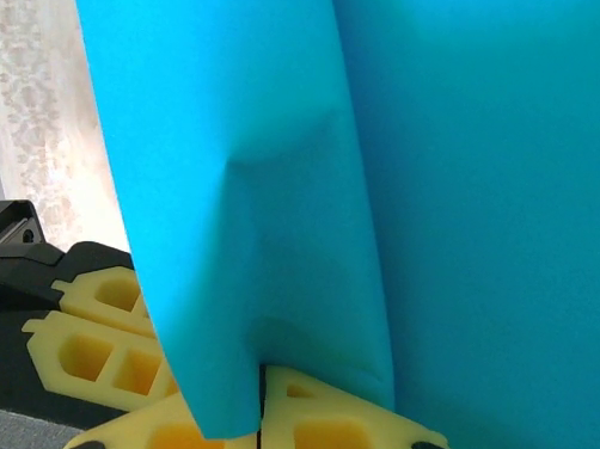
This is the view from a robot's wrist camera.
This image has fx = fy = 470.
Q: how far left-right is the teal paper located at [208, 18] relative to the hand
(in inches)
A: left: 0.3
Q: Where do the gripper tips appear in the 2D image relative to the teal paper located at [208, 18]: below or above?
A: below
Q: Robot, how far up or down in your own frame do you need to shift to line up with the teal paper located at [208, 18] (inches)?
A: up: 2.7
